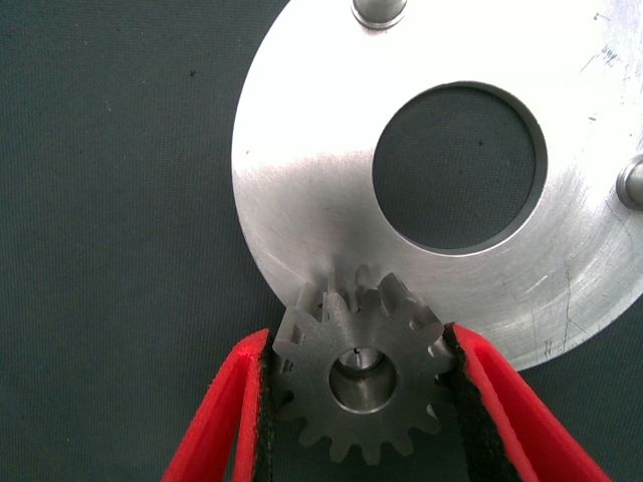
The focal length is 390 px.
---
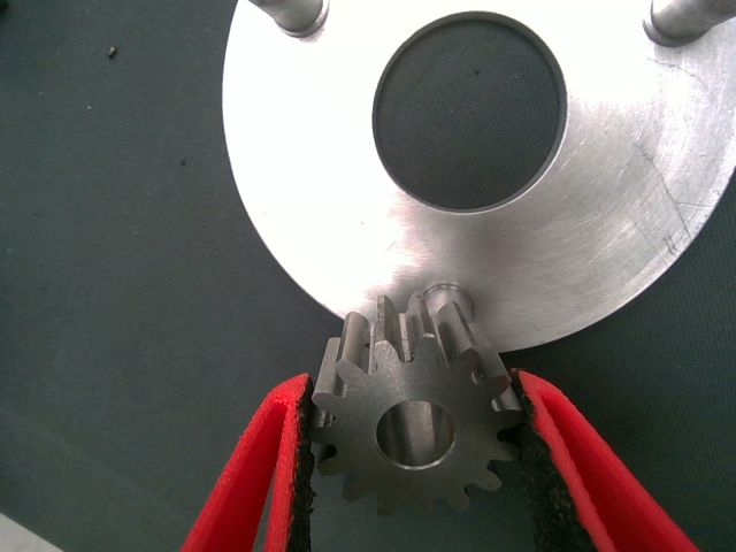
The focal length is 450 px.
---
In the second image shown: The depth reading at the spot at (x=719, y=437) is fourteen centimetres.
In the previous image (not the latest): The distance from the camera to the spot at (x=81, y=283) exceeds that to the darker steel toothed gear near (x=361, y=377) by five centimetres.
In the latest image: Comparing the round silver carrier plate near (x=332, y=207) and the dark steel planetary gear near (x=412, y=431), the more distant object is the round silver carrier plate.
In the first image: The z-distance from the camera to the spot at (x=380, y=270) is thirteen centimetres.
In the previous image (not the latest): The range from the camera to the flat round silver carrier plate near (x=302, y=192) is twelve centimetres.
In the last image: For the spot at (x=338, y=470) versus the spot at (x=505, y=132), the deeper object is the spot at (x=505, y=132).
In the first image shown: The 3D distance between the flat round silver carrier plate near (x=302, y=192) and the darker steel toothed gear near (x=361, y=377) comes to six centimetres.
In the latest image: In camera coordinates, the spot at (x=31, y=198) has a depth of fifteen centimetres.
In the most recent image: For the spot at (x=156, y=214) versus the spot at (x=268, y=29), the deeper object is the spot at (x=156, y=214).
